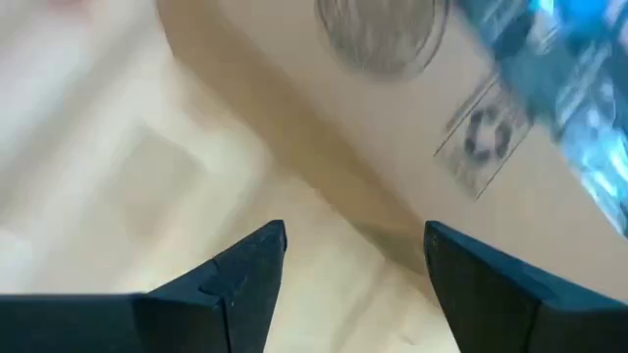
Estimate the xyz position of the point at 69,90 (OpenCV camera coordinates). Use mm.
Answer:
(-124, -45, 158)

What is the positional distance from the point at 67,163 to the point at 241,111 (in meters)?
0.092

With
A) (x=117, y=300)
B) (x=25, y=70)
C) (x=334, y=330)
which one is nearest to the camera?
(x=117, y=300)

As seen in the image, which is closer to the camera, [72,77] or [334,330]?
[72,77]

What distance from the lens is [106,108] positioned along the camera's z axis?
0.163m

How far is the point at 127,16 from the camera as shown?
0.167m

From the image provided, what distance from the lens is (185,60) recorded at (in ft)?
0.580

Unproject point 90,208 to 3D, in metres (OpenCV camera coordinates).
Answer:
(-0.116, 0.015, 0.161)

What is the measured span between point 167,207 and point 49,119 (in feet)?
0.229

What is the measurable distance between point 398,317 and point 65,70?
9.87 inches

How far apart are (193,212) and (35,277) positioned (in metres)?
0.078

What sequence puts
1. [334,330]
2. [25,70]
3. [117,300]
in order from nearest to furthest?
[117,300], [25,70], [334,330]

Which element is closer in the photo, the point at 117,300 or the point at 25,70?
the point at 117,300

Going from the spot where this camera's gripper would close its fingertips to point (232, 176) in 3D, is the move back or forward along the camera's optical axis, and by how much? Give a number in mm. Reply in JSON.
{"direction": "forward", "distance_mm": 77}

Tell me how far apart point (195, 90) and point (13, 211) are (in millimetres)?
105

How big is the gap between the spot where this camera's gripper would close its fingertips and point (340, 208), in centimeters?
9.7

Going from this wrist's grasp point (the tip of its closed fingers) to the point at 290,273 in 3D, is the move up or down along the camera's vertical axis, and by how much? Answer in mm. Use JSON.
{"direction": "down", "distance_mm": 40}

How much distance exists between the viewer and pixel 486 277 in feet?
0.224

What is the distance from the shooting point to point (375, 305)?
22.1cm

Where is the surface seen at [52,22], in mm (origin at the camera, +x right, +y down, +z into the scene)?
(-130, -78, 155)

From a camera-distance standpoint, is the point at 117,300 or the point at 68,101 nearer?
the point at 117,300

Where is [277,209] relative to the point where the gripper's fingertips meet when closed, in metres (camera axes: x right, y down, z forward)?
(-0.034, -0.001, 0.086)

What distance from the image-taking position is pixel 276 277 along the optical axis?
0.094m

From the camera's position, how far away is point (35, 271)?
0.153 meters

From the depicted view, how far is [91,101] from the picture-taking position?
0.161 metres

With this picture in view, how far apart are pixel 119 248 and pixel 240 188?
0.231 ft

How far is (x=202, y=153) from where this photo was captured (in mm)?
180
